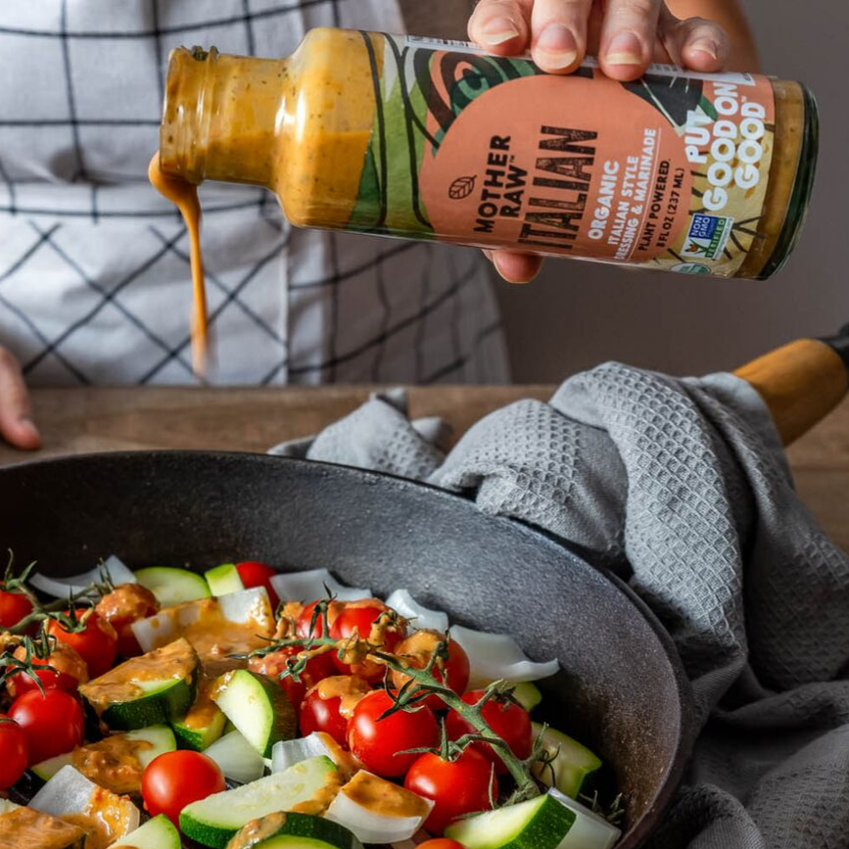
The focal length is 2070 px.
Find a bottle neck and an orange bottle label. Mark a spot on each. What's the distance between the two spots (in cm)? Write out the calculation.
Bottle neck: pixel (221, 117), depth ~ 61.3 cm
Orange bottle label: pixel (563, 157), depth ~ 60.5 cm
Difference across the image ~ 10.1 cm
Depth difference = 61.3 - 60.5 = 0.8 cm
Straight-line distance = sqrt(difference across the image**2 + depth difference**2) = sqrt(10.1**2 + 0.8**2) = 10.1 cm
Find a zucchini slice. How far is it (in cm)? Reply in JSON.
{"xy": [260, 800], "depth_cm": 62.0}
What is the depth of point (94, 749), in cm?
65.9
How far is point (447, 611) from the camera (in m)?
0.745
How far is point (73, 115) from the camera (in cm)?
90.1
